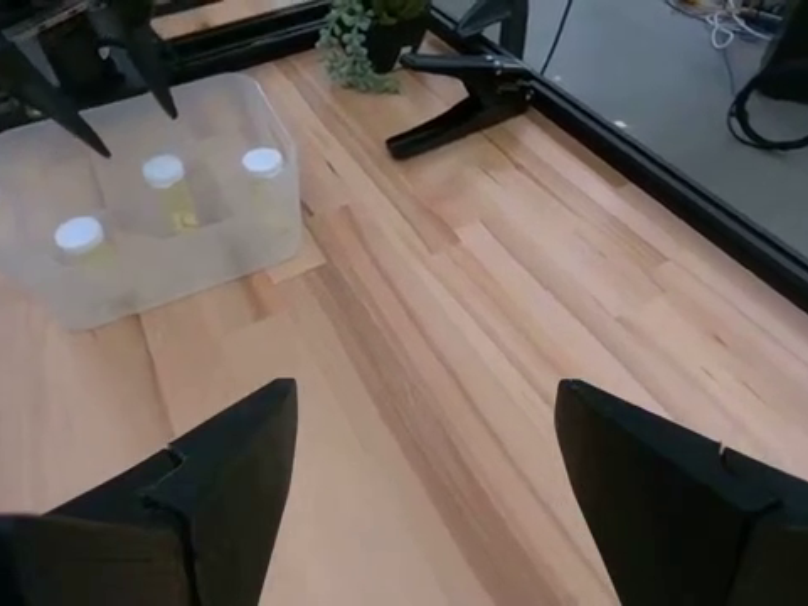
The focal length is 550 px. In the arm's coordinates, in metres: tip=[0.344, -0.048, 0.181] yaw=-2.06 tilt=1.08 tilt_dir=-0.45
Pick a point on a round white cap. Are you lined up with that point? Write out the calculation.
Round white cap: at (79, 233)
Going straight down, the gripper lands: below the picture
Error right in the picture ≈ -0.208 m
Error up in the picture ≈ 0.197 m
Picture right, in the arm's axes = (cos(yaw), sin(yaw)) = (cos(-2.06), sin(-2.06)) = (-0.470, -0.883)
Picture up, in the arm's axes = (-sin(yaw), cos(yaw)) = (0.883, -0.470)
Move = error right · picture right + error up · picture up = -0.208 · (-0.470, -0.883) + 0.197 · (0.883, -0.470) = (0.272, 0.091) m
New position = tip + move = (0.344, -0.048) + (0.272, 0.091) = (0.616, 0.043) m
Distance to move = √(0.272² + 0.091²) = 0.287 m
Lined up (within 0.02 m)? 0.287 ≥ 0.02, so no
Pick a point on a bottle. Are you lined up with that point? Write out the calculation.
Bottle: at (162, 169)
Going straight down, the gripper lands: below the picture
Error right in the picture ≈ -0.172 m
Error up in the picture ≈ 0.260 m
Picture right, in the arm's axes = (cos(yaw), sin(yaw)) = (cos(-2.06), sin(-2.06)) = (-0.470, -0.883)
Picture up, in the arm's axes = (-sin(yaw), cos(yaw)) = (0.883, -0.470)
Move = error right · picture right + error up · picture up = -0.172 · (-0.470, -0.883) + 0.260 · (0.883, -0.470) = (0.310, 0.030) m
New position = tip + move = (0.344, -0.048) + (0.310, 0.030) = (0.654, -0.018) m
Distance to move = √(0.310² + 0.030²) = 0.311 m
Lined up (within 0.02 m)? 0.311 ≥ 0.02, so no
